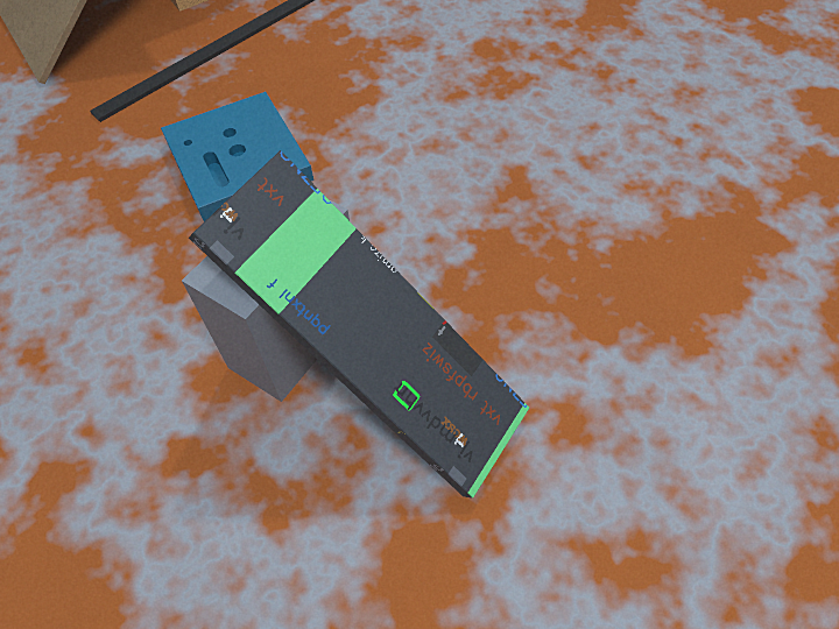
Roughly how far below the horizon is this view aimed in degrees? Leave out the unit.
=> 57
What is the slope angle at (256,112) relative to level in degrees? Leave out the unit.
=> 0
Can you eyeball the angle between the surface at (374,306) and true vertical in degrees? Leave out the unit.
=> 52
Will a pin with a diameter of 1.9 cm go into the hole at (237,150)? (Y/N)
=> N
